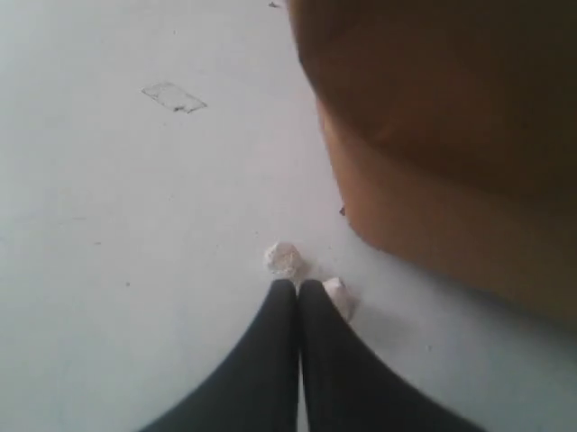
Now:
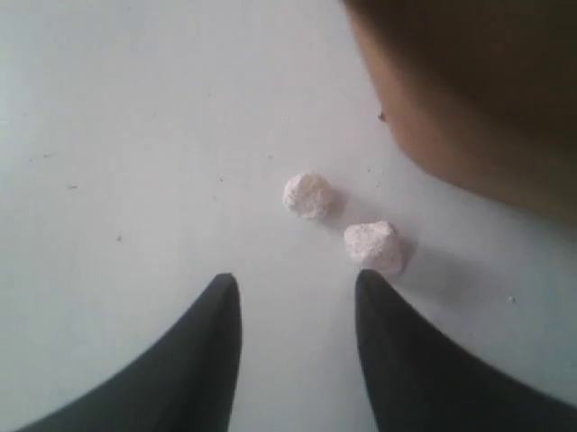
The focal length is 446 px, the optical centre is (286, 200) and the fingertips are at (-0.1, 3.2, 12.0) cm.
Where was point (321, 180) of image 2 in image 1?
[293, 247]
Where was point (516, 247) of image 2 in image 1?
[435, 307]
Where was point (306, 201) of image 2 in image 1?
[280, 260]
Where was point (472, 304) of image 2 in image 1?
[402, 347]
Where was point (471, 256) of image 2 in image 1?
[402, 313]
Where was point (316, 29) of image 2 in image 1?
[298, 148]
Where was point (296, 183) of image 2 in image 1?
[274, 246]
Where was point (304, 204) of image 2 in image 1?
[279, 263]
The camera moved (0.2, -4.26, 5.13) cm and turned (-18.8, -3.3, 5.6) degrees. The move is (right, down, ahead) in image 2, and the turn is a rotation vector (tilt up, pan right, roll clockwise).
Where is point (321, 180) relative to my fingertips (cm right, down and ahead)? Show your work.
Same point in image 1: (293, 247)
Lens distortion: small
With the camera's turn undone = (293, 247) rotated by (18.8, 3.3, -5.6) degrees = (317, 97)
Disparity in y = 97 - 180 = -83 px
Pixels from centre = 97 - 200 = -103 px
Depth = (focal length * move down - pixels from centre * move ahead) / disparity = (446 * (-4.26) - (-103) * 5.13) / (-83) = (-1899.96 - (-528.39)) / (-83) = -1371.57 / (-83) = 16.5 cm
Right of the camera = (x - centre x) * depth / focal length = (321 - 286) * 16.5 / 446 = 1.3 cm
Down from the camera = (y - centre y) * depth / focal length = (180 - 200) * 16.5 / 446 = -0.7 cm
From the fingertips = (right, down, depth) - fingertips = (1.3, -0.7, 16.5) - (-0.1, 3.2, 12.0) = (1.4, -3.9, 4.5) cm
Between the fingers? no
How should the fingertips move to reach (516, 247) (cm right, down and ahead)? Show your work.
Same point in image 1: (435, 307)
Lens distortion: small
With the camera's turn undone = (435, 307) rotated by (18.8, 3.3, -5.6) degrees = (464, 143)
Disparity in y = 143 - 247 = -104 px
Pixels from centre = 143 - 200 = -57 px
Depth = (focal length * move down - pixels from centre * move ahead) / disparity = (446 * (-4.26) - (-57) * 5.13) / (-104) = (-1899.96 - (-292.41)) / (-104) = -1607.55 / (-104) = 15.5 cm
Right of the camera = (x - centre x) * depth / focal length = (516 - 286) * 15.5 / 446 = 8.0 cm
Down from the camera = (y - centre y) * depth / focal length = (247 - 200) * 15.5 / 446 = 1.6 cm
From the fingertips = (right, down, depth) - fingertips = (8.0, 1.6, 15.5) - (-0.1, 3.2, 12.0) = (8.1, -1.6, 3.5) cm
Between the fingers? no
